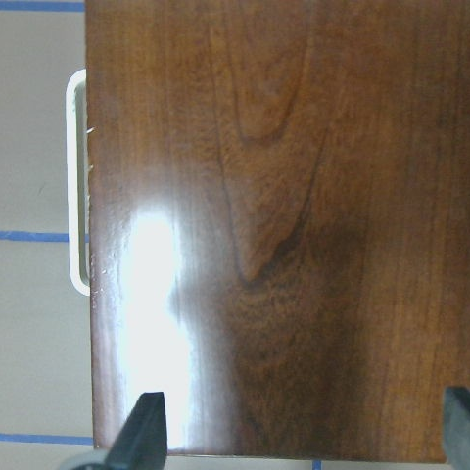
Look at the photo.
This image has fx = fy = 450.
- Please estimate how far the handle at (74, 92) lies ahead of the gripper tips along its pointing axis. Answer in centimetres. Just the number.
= 17.9
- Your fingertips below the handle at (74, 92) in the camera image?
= Yes
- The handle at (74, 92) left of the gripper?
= Yes
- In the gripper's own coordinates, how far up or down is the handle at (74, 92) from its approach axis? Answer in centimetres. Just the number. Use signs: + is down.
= -14.1
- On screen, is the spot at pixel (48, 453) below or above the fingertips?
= Below
